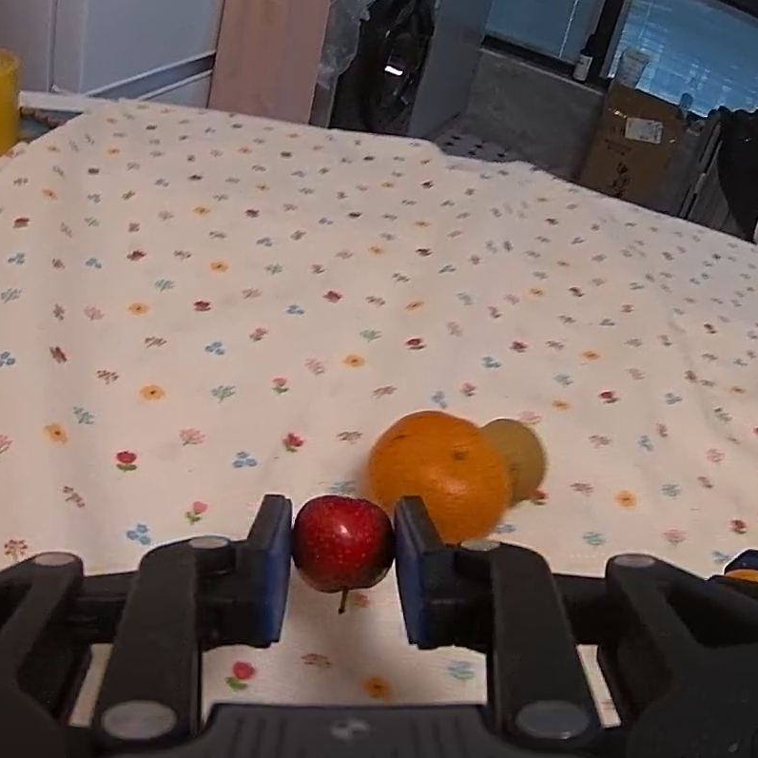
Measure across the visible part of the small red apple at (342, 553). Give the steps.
True size ≈ 2.0 cm
Opposite edges: (342, 496), (342, 592)
Size in the image = 592 − 496 = 96 px
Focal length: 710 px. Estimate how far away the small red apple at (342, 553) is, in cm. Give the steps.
Distance from the camera = focal length × true size / size in the image = 710 × 2.0 / 96 = 14.8 cm
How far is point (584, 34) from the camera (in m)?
2.482
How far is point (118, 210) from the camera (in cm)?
32.7
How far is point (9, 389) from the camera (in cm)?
20.2
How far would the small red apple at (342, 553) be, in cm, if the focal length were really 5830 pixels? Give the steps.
Distance from the camera = focal length × true size / size in the image = 5830 × 2.0 / 96 = 121.5 cm
